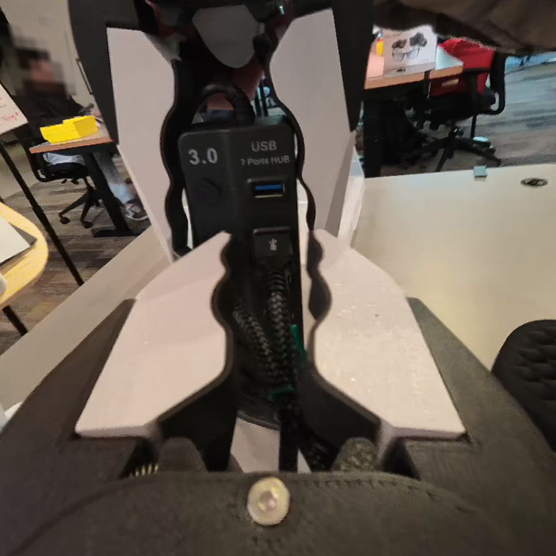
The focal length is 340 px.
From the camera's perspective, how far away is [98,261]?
7.534 feet

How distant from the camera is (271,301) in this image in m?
0.13

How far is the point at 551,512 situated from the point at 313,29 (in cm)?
13.7

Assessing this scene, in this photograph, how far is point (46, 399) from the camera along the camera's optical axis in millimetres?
67

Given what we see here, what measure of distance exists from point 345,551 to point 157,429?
3.6cm

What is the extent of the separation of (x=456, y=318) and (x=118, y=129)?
0.35 m

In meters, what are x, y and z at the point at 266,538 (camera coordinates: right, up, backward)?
(-0.002, -0.034, -0.047)

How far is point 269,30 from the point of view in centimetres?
13.4

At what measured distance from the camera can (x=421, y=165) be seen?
261.3 cm

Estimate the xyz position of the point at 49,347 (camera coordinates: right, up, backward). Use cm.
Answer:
(-29.6, -9.0, -44.0)

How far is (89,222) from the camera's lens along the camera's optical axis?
2.95 meters

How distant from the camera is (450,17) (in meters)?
0.19

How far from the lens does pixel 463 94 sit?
2039 mm

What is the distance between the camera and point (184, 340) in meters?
0.08

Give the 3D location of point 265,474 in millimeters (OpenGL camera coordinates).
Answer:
(-2, -30, -53)
